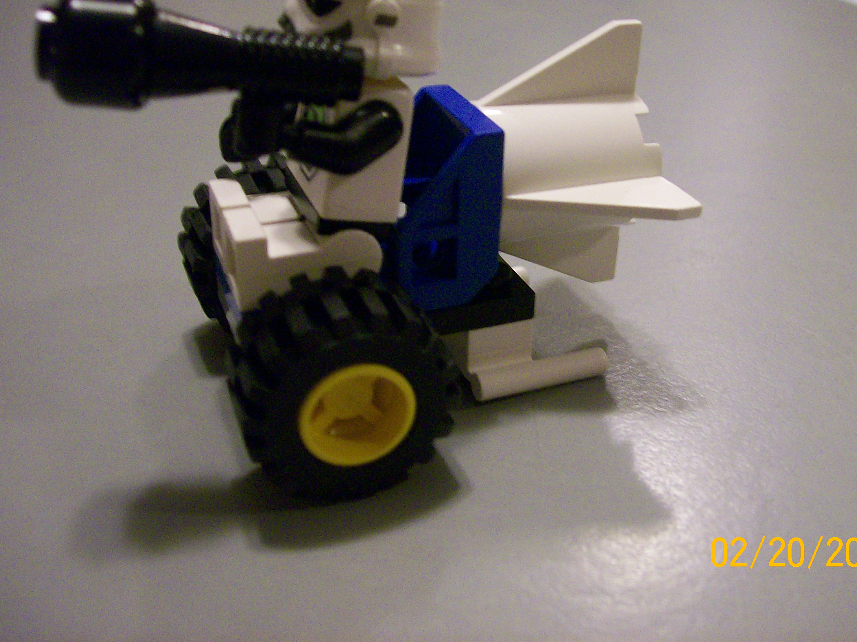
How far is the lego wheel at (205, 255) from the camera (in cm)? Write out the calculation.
Opposite edges: (273, 161), (210, 318)
True size ≈ 2.1 cm
Apparent size = √((273 - 210)² + (318 - 161)²) = 169 px
Focal length ≈ 1010 px
Depth = focal length × true size / apparent size = 1010 × 2.1 / 169 = 12.6 cm
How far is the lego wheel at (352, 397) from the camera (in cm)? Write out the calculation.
Opposite edges: (338, 267), (338, 500)
True size ≈ 2.3 cm
Apparent size = 500 - 267 = 233 px
Depth = focal length × true size / apparent size = 1010 × 2.3 / 233 = 10.0 cm
